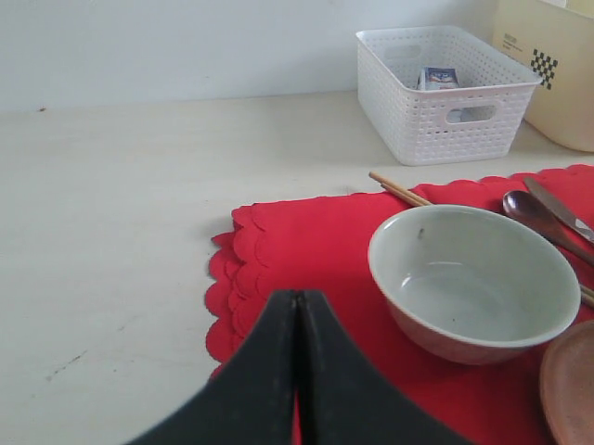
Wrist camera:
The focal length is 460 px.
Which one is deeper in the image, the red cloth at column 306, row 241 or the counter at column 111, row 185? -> The counter
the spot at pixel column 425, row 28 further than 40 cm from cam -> Yes
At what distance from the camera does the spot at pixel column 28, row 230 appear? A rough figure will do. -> 42 cm
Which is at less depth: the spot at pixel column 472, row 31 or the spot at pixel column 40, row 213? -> The spot at pixel column 40, row 213
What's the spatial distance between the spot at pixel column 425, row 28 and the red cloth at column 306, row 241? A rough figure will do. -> 39 cm
